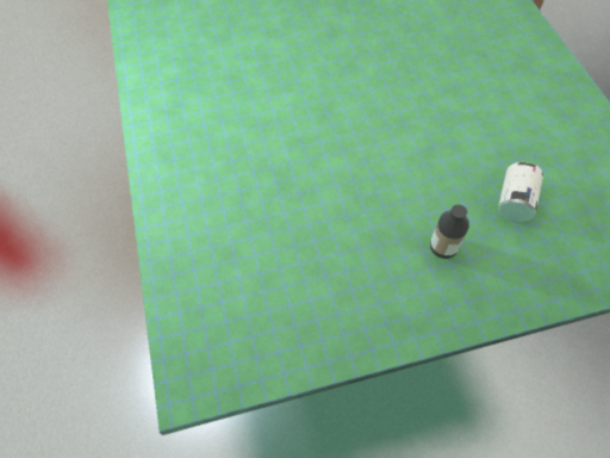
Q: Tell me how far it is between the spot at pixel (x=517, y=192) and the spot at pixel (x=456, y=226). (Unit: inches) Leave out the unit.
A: 7.3
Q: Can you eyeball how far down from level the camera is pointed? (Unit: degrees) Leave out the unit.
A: 59
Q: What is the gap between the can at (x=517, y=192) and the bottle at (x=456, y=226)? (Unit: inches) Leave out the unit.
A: 4.3
